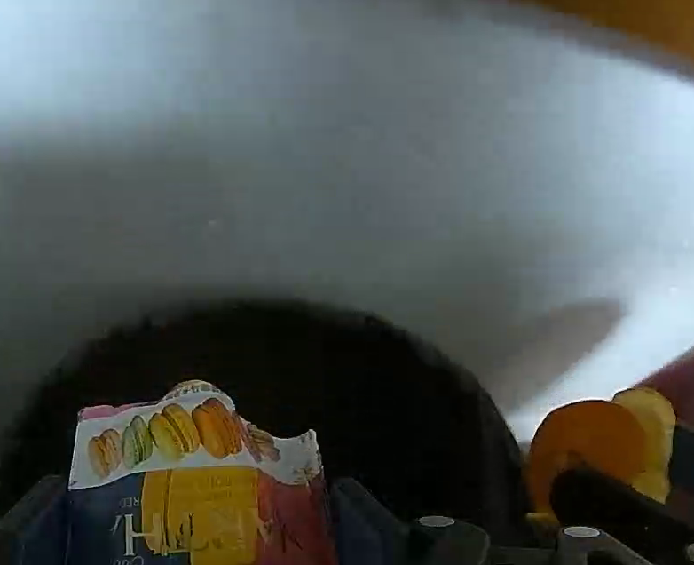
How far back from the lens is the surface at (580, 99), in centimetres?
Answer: 27.3 cm
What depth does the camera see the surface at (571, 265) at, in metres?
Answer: 0.396 m
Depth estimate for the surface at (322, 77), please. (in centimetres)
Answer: 23.8 cm
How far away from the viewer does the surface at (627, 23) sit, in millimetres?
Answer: 206 mm
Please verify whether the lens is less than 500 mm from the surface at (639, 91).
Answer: Yes
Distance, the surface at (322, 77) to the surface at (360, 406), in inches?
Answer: 7.3 in
